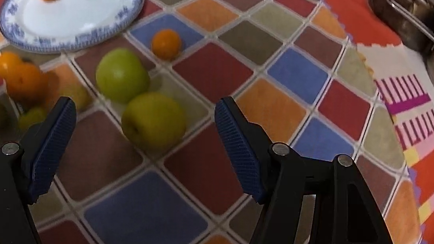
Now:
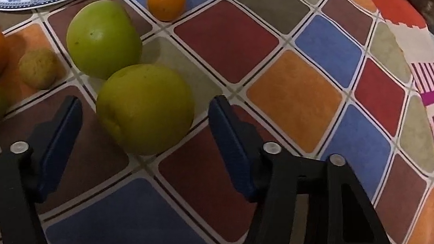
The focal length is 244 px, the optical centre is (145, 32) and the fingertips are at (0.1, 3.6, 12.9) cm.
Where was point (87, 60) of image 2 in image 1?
[113, 91]
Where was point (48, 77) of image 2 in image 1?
[80, 104]
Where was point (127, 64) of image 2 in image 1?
[140, 92]
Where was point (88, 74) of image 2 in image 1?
[112, 100]
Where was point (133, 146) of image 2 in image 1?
[146, 148]
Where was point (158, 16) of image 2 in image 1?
[159, 56]
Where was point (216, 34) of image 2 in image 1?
[204, 69]
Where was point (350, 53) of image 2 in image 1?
[317, 76]
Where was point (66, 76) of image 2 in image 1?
[93, 103]
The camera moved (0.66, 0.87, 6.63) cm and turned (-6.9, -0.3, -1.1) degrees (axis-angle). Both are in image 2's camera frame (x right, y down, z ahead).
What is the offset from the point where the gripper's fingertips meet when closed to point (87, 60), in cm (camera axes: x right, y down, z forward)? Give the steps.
Same point in image 1: (113, 91)
Lens distortion: small
Corrected for the turn = (113, 91) rotated by (6.9, 0.3, 1.1) degrees = (114, 60)
Disparity in x = 114 - 87 = 27 px
Pixels from centre = 114 - 145 = -31 px
Depth = (focal length * move right - pixels from centre * move ahead) / disparity = (244 * 0.66 - (-31) * 6.63) / 27 = (161.04 - (-205.53)) / 27 = 366.57 / 27 = 13.6 cm
Right of the camera = (x - centre x) * depth / focal length = (87 - 145) * 13.6 / 244 = -3.2 cm
Down from the camera = (y - centre y) * depth / focal length = (60 - 32) * 13.6 / 244 = 1.6 cm
From the fingertips = (right, down, depth) - fingertips = (-3.2, 1.6, 13.6) - (0.1, 3.6, 12.9) = (-3.3, -2.0, 0.7) cm
Between the fingers? no
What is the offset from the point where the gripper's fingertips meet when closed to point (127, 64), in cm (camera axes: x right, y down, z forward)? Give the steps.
Same point in image 1: (140, 92)
Lens distortion: small
Corrected for the turn = (140, 92) rotated by (6.9, 0.3, 1.1) degrees = (141, 61)
Disparity in x = 141 - 127 = 14 px
Pixels from centre = 141 - 145 = -4 px
Depth = (focal length * move right - pixels from centre * move ahead) / disparity = (244 * 0.66 - (-4) * 6.63) / 14 = (161.04 - (-26.52)) / 14 = 187.56 / 14 = 13.4 cm
Right of the camera = (x - centre x) * depth / focal length = (127 - 145) * 13.4 / 244 = -1.0 cm
Down from the camera = (y - centre y) * depth / focal length = (64 - 32) * 13.4 / 244 = 1.8 cm
From the fingertips = (right, down, depth) - fingertips = (-1.0, 1.8, 13.4) - (0.1, 3.6, 12.9) = (-1.1, -1.8, 0.5) cm
Between the fingers? maybe
